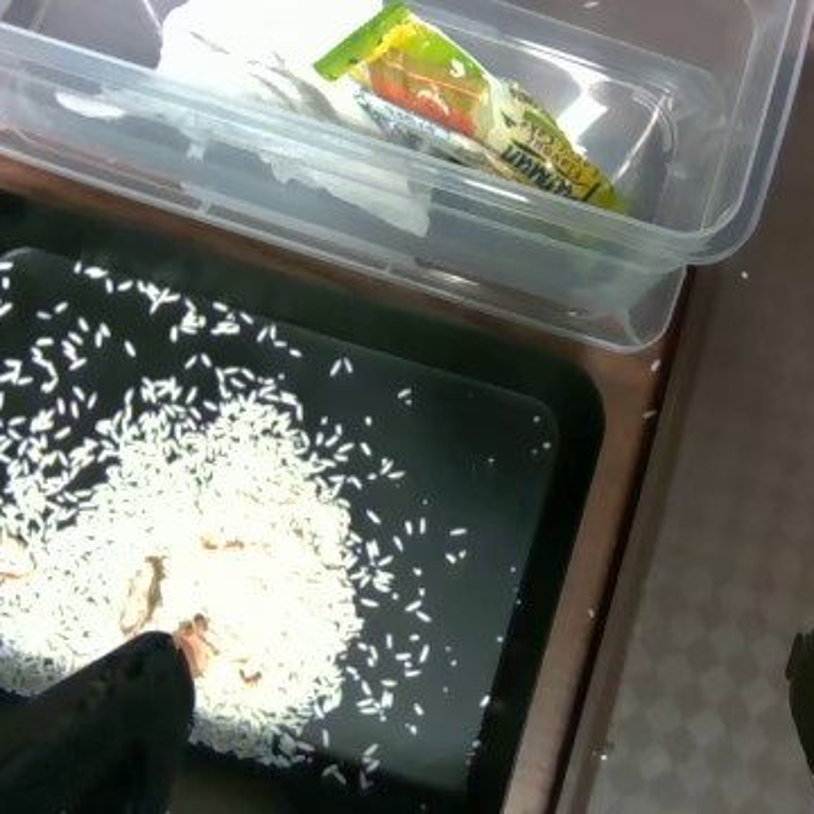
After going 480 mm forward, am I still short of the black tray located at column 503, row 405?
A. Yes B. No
B. No

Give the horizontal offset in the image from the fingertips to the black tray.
right 8 mm

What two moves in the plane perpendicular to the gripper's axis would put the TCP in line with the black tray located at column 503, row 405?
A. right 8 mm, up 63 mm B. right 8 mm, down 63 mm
B. right 8 mm, down 63 mm

